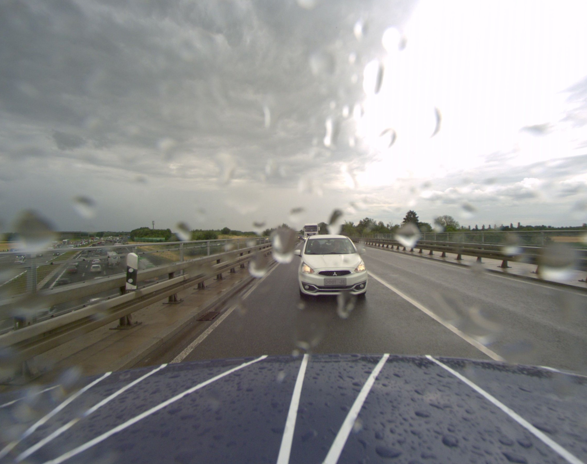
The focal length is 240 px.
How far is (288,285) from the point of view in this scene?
7.75m

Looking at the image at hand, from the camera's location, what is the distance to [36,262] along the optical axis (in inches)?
144

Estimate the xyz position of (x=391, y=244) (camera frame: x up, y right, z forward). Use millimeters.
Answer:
(-1091, 8329, 19530)

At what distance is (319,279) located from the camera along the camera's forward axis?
16.7ft

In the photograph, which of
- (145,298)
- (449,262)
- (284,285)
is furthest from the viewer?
(449,262)

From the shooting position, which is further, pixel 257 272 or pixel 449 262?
pixel 449 262

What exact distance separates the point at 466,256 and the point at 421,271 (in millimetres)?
2540

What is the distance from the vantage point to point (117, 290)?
11.9ft

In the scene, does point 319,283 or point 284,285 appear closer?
point 319,283

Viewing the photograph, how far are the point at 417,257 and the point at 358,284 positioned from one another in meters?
10.1

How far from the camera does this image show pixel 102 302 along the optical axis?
347 centimetres

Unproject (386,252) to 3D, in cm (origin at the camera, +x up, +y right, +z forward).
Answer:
(-158, 719, 1771)

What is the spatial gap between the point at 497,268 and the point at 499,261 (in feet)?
2.91

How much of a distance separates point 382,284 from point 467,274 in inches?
150

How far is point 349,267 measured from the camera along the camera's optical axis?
5.55 meters

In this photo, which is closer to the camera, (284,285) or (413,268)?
(284,285)

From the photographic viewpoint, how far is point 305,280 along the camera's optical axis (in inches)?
214

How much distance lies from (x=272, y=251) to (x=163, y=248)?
10.4 m

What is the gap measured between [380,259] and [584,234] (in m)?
7.90

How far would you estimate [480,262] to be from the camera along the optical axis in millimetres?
9530

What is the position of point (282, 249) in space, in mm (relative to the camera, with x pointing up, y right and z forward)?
(-1800, -1002, 23566)

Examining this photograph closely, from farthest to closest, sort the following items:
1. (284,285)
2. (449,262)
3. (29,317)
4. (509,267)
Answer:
(449,262)
(509,267)
(284,285)
(29,317)

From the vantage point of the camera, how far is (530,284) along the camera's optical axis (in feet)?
21.3
